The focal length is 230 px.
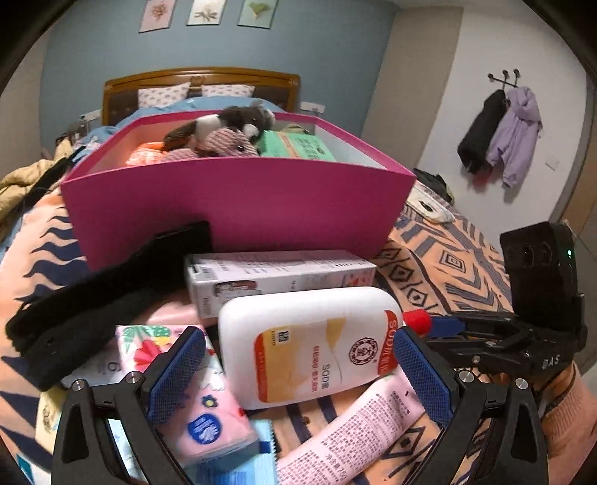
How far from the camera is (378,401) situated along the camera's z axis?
0.383 ft

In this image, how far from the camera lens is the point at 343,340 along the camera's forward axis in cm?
11.7

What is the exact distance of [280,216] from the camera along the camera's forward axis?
166 millimetres

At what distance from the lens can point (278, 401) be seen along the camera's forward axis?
0.110 meters

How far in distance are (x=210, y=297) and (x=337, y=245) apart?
132 millimetres

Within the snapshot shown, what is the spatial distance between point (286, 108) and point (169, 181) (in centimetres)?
208.5

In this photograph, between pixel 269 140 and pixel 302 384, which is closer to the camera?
pixel 302 384

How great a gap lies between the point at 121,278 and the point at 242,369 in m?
0.090

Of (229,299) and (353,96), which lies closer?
(229,299)

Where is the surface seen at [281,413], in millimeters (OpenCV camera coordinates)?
(-11, 94, 122)

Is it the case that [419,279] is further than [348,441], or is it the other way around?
[419,279]

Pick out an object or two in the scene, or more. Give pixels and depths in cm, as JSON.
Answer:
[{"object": "white carton", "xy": [276, 272], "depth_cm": 13.7}, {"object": "white lotion bottle", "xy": [310, 343], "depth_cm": 11.0}, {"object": "pink tube", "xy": [347, 437], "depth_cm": 9.6}, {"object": "magenta box", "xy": [239, 202], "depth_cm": 14.5}]

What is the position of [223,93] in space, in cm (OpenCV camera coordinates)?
(-58.9, -131.0, 134.2)

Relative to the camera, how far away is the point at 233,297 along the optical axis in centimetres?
12.0

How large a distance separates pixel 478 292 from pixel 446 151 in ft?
5.358

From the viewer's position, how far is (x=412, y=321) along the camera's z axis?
14.4cm

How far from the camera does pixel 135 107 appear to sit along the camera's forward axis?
3.822 ft

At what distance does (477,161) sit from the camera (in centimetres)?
102.6
